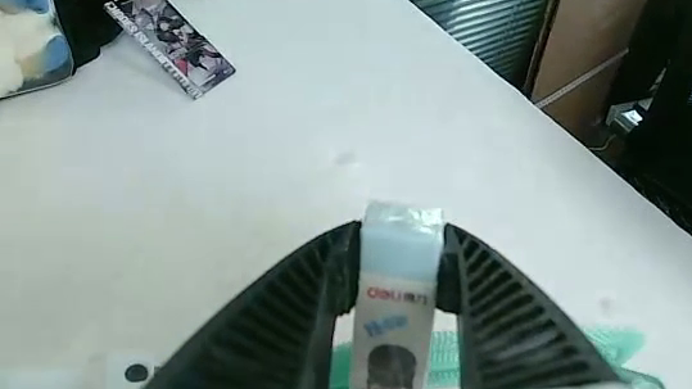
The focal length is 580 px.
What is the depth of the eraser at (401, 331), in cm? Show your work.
True span ≈ 1.9 cm
Opposite edges: (354, 327), (432, 334)
Span in pixels = √((432 − 354)² + (334 − 327)²) = 78 px
Depth = focal length × true span ÷ span in pixels = 580 × 1.9 ÷ 78 = 14.1 cm
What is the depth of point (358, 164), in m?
0.481
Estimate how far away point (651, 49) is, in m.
1.677
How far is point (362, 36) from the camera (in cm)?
60.7
